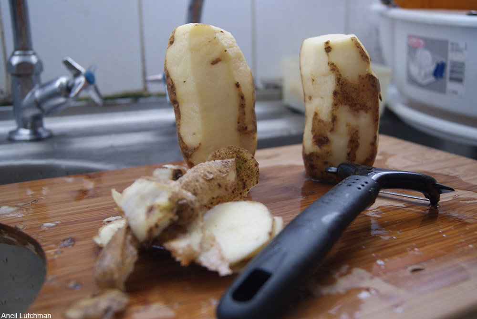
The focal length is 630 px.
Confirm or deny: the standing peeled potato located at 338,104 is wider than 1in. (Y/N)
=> Y
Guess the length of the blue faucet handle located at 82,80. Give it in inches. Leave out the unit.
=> 2.5
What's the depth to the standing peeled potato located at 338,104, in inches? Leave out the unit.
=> 21.0
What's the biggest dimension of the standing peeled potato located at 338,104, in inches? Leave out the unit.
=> 4.9
